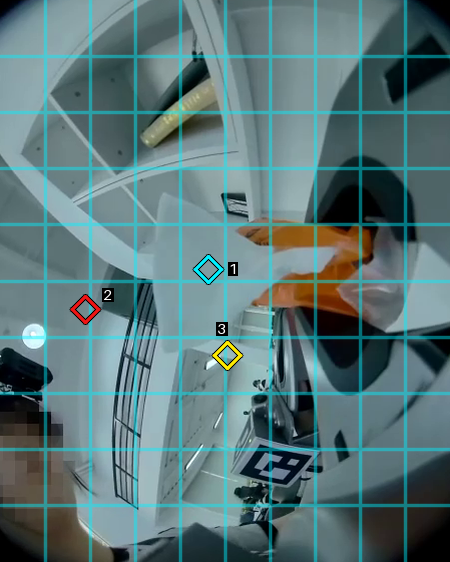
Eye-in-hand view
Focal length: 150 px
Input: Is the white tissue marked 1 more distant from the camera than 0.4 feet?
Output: no
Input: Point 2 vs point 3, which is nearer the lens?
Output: point 3
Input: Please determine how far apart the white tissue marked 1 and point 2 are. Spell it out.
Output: thirteen feet
